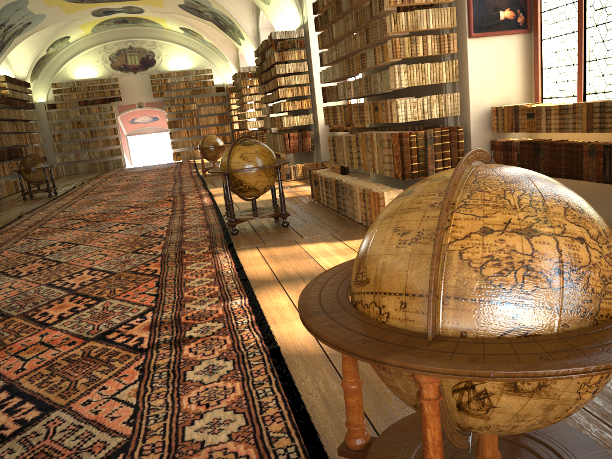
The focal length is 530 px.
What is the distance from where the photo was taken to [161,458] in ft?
8.72

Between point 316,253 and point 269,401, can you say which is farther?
point 316,253

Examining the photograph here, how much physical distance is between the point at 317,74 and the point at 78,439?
12.5m

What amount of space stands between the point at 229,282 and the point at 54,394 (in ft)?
7.52

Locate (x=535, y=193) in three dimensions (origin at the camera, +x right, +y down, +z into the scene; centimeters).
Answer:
(67, -13, 154)

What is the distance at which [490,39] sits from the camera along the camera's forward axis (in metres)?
6.62

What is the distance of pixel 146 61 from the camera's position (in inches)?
1158

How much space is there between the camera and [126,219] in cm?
1068

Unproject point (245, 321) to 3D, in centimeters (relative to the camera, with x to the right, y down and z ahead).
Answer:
(-50, 67, 437)

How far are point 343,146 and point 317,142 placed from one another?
221 inches

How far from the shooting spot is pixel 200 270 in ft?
20.1

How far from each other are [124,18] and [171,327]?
26.7 meters

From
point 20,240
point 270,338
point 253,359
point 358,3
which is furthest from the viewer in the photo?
point 20,240

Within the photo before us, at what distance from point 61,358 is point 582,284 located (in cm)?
380

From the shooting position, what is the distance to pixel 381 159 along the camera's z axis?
7423 mm

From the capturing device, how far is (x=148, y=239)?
27.1 ft

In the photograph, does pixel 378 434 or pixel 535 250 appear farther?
pixel 378 434

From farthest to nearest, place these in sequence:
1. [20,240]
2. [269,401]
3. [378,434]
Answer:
1. [20,240]
2. [269,401]
3. [378,434]

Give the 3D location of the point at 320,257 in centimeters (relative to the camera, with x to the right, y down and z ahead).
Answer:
(16, 21, 619)

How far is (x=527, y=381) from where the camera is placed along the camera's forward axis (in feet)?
4.04

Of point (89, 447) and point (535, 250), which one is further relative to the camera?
point (89, 447)

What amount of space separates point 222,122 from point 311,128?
16.6 m

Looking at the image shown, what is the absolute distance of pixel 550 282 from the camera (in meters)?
1.40
